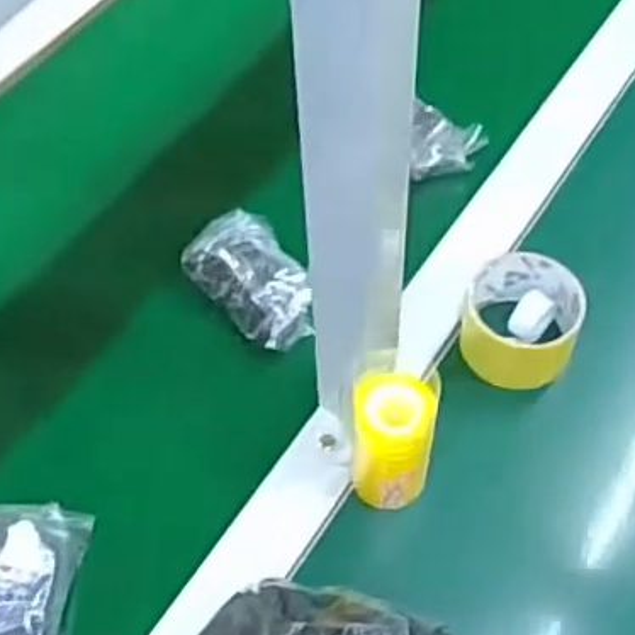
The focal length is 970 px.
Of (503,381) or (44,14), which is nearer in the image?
(503,381)

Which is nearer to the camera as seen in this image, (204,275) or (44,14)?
(204,275)

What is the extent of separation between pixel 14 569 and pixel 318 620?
7.55 inches

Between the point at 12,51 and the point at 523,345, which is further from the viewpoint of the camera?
the point at 12,51

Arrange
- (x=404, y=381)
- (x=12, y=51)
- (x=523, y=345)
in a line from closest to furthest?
(x=404, y=381)
(x=523, y=345)
(x=12, y=51)

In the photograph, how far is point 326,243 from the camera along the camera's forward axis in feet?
1.641

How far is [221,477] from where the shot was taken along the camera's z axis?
0.792 meters

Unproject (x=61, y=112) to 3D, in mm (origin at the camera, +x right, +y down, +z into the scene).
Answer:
(-227, -182, 903)

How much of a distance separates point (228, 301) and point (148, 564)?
222 millimetres

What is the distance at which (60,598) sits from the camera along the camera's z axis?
60.0 centimetres

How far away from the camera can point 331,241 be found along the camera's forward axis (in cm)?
49.7

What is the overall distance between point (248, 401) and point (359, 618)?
0.294 m

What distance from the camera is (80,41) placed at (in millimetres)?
896

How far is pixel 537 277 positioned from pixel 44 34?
51.2 cm

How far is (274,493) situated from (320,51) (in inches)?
12.42

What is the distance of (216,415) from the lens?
2.615 ft

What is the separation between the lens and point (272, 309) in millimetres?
698

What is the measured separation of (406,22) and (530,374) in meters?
0.323

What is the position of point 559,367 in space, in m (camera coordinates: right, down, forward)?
(0.169, 0.035, 0.663)

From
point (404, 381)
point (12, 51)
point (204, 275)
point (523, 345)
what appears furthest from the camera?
point (12, 51)

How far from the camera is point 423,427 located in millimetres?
577

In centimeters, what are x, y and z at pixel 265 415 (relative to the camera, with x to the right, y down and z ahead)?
(-4.2, 8.1, 79.9)

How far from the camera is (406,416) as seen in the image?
575 mm
